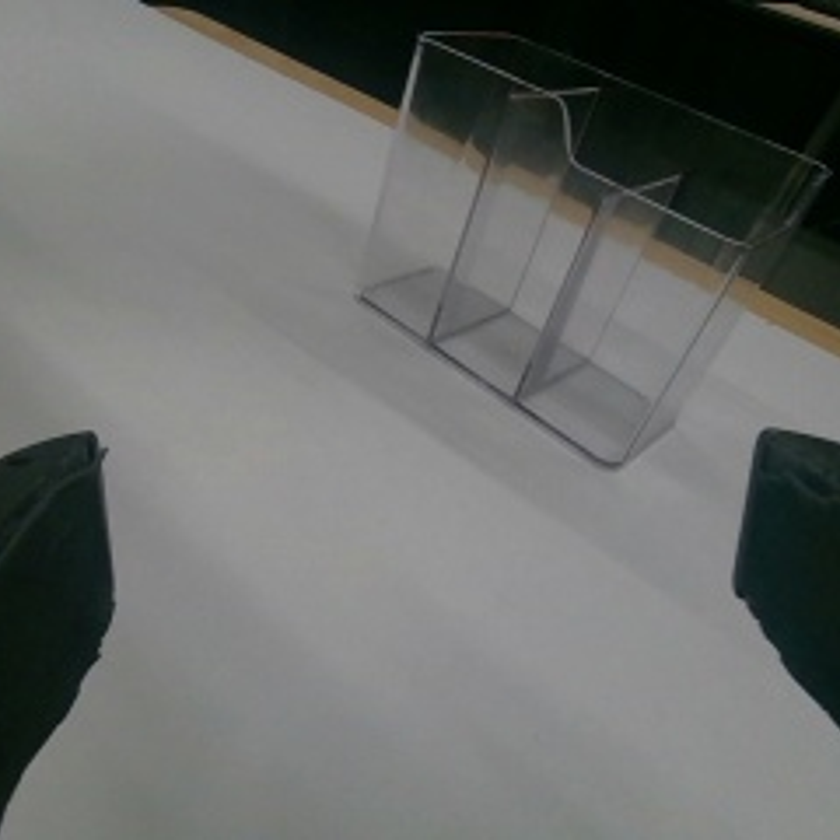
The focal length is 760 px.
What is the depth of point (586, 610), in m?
0.208
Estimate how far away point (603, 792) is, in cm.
16.6
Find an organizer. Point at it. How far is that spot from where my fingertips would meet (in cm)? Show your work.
Where the fingertips would meet: at (415, 464), depth ≈ 11.2 cm
Organizer: at (586, 208), depth ≈ 23.0 cm
Forward = object depth - fingertip depth = 23.0 - 11.2 = 11.8 cm
Right of the fingertips ≈ 6.1 cm
Down from the fingertips ≈ -7.1 cm
Straight-line distance = √(forward² + right² + down²) = √(11.8² + 6.1² + (-7.1)²) = 15.1 cm
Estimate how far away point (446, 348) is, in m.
0.289
